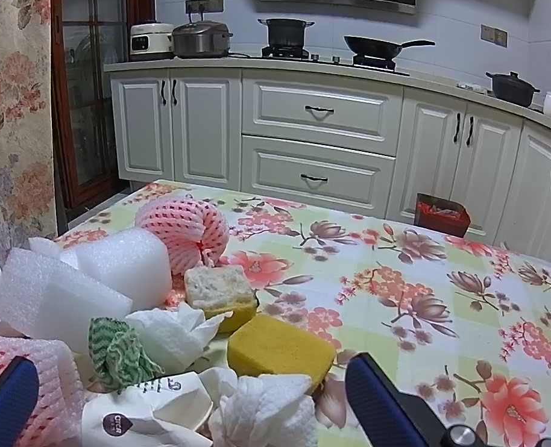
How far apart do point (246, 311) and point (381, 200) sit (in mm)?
1516

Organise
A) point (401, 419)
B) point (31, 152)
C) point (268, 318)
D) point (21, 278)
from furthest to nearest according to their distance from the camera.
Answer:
point (31, 152) > point (268, 318) > point (21, 278) > point (401, 419)

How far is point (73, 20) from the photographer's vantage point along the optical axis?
165.5cm

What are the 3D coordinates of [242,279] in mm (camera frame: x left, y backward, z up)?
(28, -314, -48)

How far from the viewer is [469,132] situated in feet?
4.78

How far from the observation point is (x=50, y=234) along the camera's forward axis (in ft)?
2.25

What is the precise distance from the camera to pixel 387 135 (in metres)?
1.58

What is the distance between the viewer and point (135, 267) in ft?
0.91

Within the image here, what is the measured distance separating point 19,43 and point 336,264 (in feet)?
2.17

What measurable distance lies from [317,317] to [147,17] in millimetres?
2404

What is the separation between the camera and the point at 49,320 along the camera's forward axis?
0.611 ft

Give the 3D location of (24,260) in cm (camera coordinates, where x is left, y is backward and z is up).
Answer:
(16.3, -20.3, -2.2)

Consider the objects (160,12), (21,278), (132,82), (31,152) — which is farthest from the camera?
(160,12)

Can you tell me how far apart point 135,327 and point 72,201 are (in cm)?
192.0

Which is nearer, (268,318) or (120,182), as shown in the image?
(268,318)

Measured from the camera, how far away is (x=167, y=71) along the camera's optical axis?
1707 mm

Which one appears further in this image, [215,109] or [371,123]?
[215,109]

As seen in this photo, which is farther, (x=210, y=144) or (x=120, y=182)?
(x=120, y=182)

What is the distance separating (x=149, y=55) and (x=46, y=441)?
2044mm

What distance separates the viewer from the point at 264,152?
1765mm

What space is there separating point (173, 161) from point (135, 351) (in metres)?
1.83

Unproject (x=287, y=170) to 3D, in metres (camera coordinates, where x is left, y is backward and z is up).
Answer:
(-0.060, -1.769, 0.253)

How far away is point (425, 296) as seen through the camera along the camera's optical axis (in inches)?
14.35
